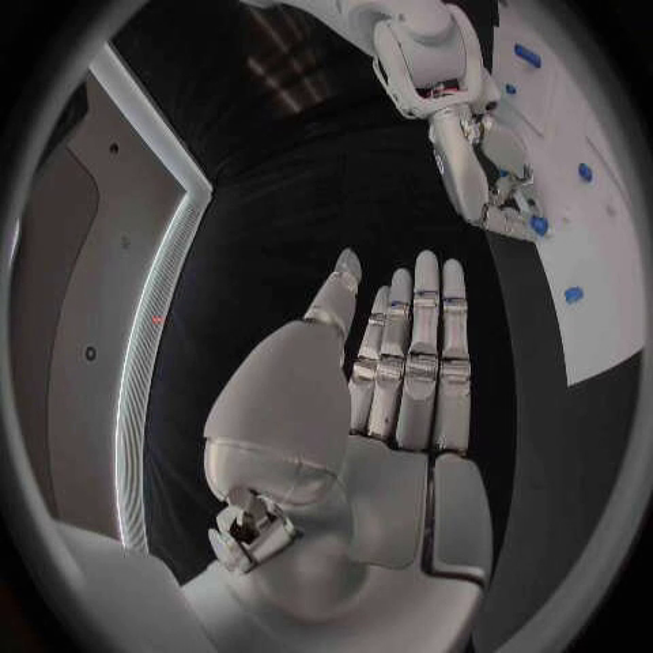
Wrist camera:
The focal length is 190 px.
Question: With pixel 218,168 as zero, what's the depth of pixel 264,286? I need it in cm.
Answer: -40.8

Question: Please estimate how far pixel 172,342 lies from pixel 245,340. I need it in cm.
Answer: 65.6

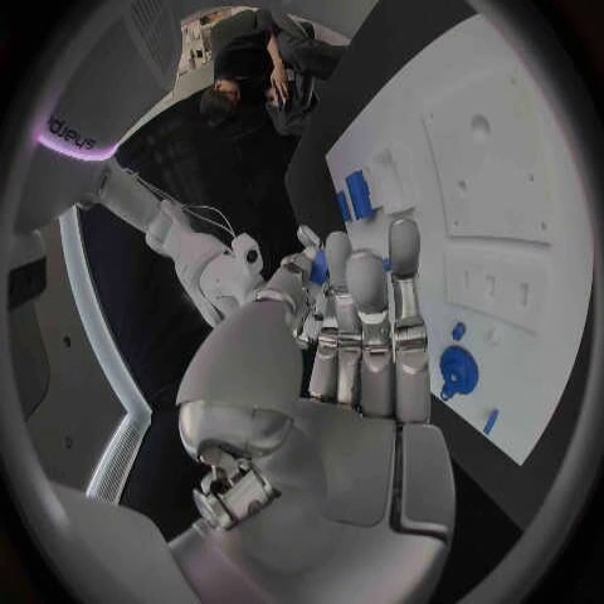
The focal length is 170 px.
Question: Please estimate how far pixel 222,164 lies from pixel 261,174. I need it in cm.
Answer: 31.7

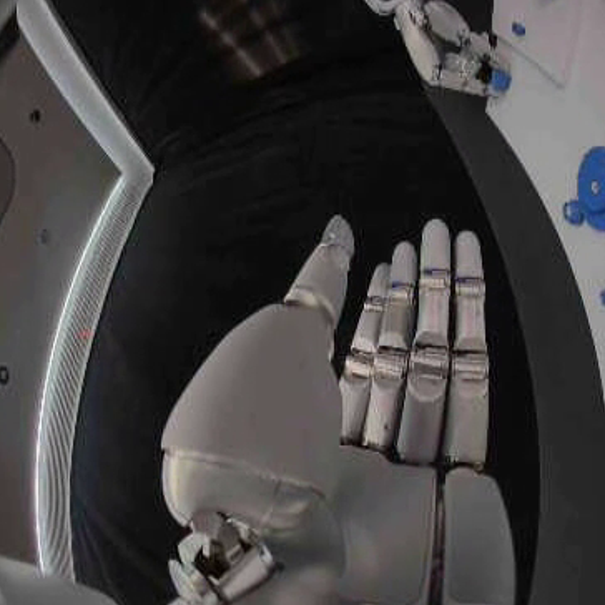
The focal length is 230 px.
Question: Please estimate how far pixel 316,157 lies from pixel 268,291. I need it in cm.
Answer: 57.4

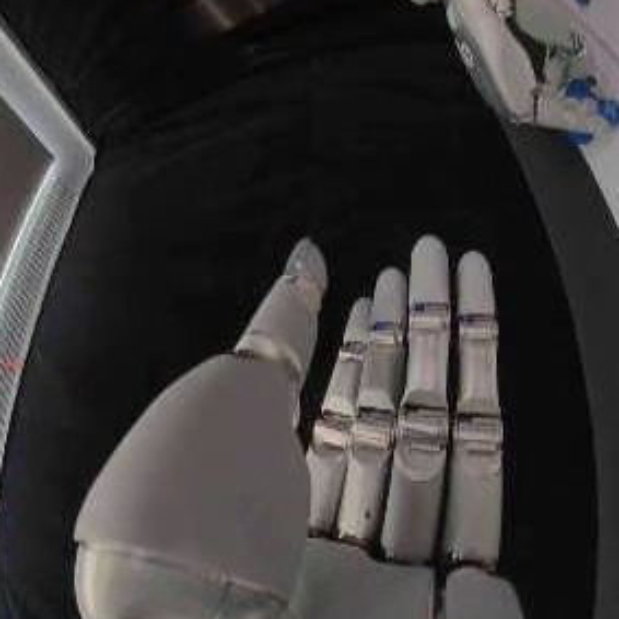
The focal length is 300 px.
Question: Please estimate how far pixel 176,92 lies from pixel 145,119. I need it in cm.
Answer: 22.7

